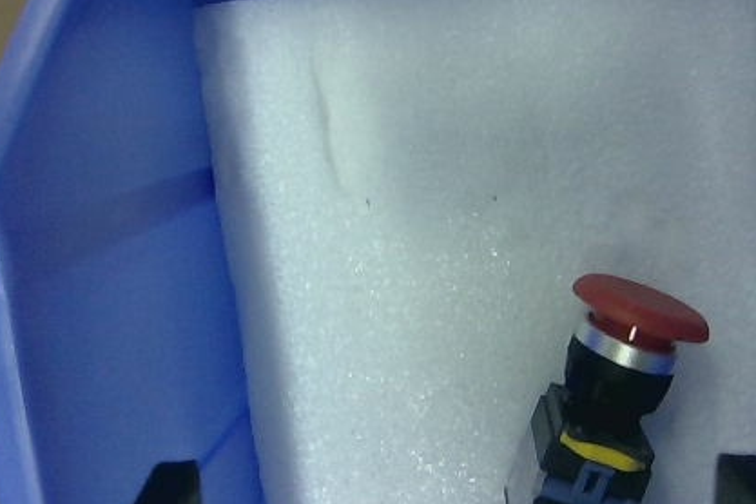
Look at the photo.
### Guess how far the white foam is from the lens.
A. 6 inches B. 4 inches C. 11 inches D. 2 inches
C

